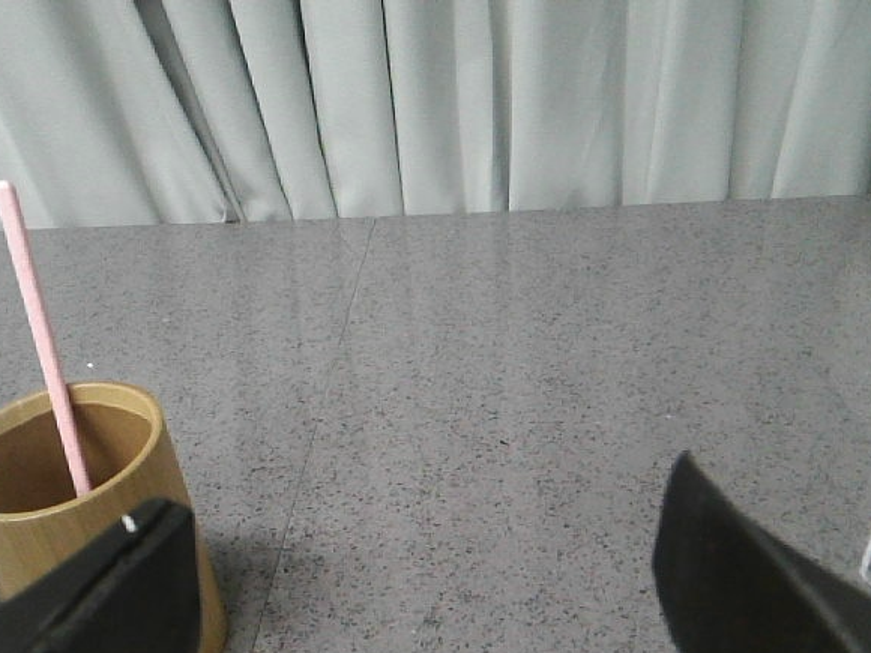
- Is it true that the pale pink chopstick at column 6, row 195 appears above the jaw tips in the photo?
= yes
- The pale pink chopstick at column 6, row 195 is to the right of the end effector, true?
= no
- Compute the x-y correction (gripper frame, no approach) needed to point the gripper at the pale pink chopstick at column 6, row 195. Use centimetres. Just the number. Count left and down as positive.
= [+17, -2]
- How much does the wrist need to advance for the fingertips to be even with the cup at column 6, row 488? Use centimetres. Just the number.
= 17
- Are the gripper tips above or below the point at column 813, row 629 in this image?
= above
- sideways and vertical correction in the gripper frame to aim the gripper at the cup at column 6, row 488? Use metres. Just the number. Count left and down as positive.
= [+0.17, +0.09]
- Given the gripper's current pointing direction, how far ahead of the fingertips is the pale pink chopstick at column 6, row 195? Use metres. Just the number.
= 0.20
